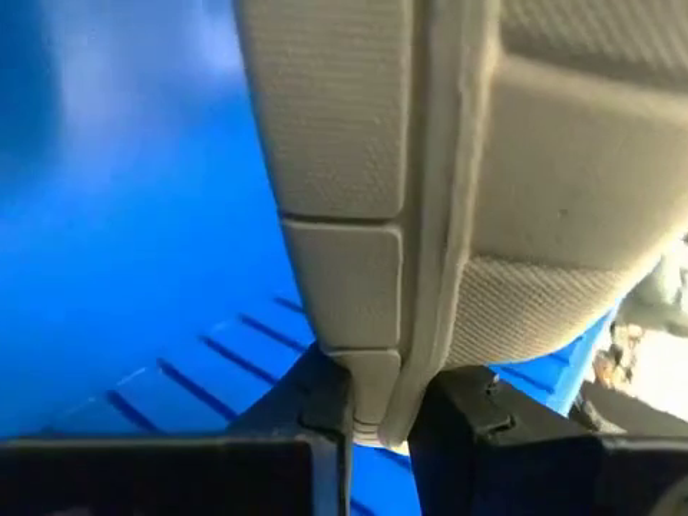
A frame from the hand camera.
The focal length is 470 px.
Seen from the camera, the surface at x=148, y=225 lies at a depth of 24.1 cm.
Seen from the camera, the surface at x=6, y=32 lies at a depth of 17.0 cm.
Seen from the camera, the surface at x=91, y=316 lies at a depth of 23.1 cm.
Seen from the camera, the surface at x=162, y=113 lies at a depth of 22.9 cm.
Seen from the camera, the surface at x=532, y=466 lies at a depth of 4.7 cm.
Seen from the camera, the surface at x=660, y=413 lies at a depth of 282.9 cm.
